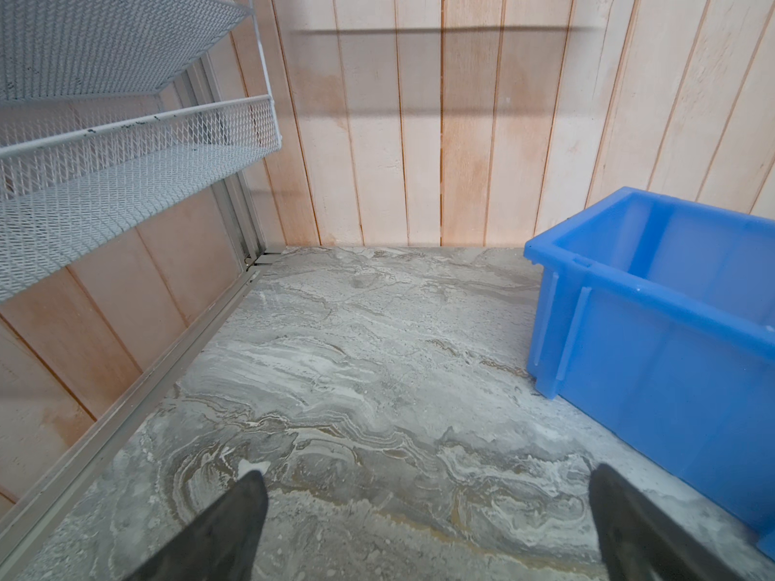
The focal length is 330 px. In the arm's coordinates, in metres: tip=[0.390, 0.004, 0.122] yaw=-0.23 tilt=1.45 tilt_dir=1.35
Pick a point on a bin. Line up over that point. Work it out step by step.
Bin: pixel (702, 393)
Spot straight below the gripper: below the picture
Gap right in the picture ≈ 0.143 m
Gap up in the picture ≈ 0.063 m
Picture right, in the arm's axes = (cos(yaw), sin(yaw)) = (cos(-0.23), sin(-0.23)) = (0.974, -0.228)
Picture up, in the arm's axes = (-sin(yaw), cos(yaw)) = (0.228, 0.974)
Move = gap right · picture right + gap up · picture up = 0.143 · (0.974, -0.228) + 0.063 · (0.228, 0.974) = (0.154, 0.029) m
New position = tip + move = (0.390, 0.004) + (0.154, 0.029) = (0.544, 0.033) m
Length of the move = √(0.154² + 0.029²) = 0.157 m
Already lined up (within 0.02 m)? 0.157 ≥ 0.02, so no
